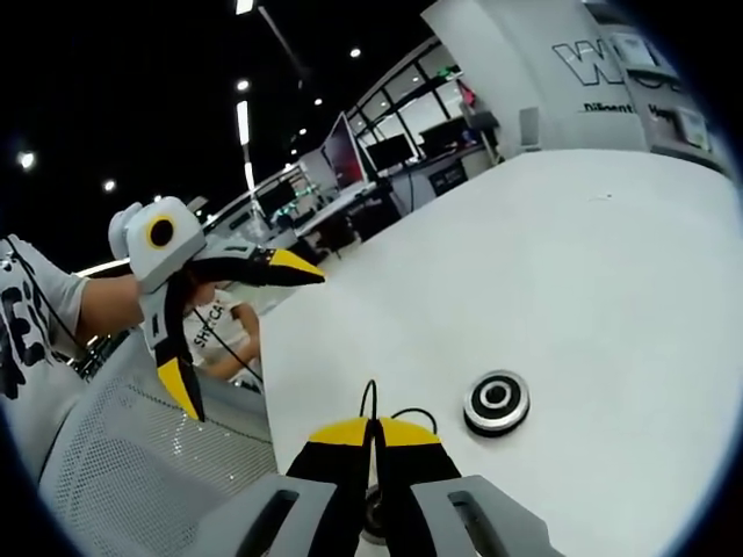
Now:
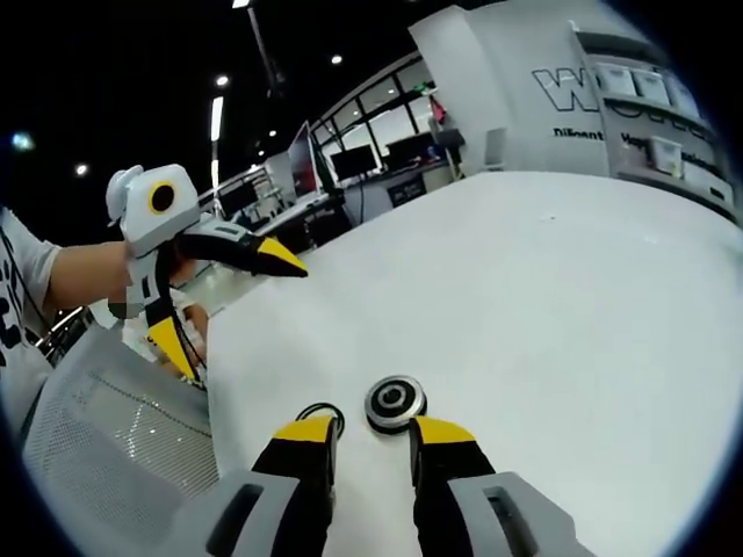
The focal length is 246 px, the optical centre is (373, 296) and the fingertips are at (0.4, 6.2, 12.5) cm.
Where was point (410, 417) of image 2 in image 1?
[517, 417]
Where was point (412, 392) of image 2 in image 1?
[517, 391]
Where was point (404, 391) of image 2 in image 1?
[509, 389]
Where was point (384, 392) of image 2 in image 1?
[487, 390]
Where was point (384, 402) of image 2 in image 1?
[487, 401]
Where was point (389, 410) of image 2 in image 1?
[493, 410]
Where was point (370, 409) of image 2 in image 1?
[471, 408]
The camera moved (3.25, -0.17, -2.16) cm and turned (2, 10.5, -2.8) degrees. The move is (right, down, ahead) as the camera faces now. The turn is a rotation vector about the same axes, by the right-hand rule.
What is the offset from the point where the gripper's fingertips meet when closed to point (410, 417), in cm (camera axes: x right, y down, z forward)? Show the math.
In image 1: (517, 417)
Lens distortion: too large to triangulate
Estimated depth ≈ 14.1 cm
Right of the camera ≈ 2.3 cm
Down from the camera ≈ 7.7 cm
From the fingertips = (right, down, depth) - fingertips = (2.3, 7.7, 14.1) - (0.4, 6.2, 12.5) = (1.9, 1.5, 1.6) cm
Between the fingers? no
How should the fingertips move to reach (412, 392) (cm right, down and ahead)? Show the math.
In image 1: (517, 391)
Lens distortion: too large to triangulate
Estimated depth ≈ 15.4 cm
Right of the camera ≈ 2.6 cm
Down from the camera ≈ 6.5 cm
From the fingertips = (right, down, depth) - fingertips = (2.6, 6.5, 15.4) - (0.4, 6.2, 12.5) = (2.2, 0.3, 2.9) cm
Between the fingers? no
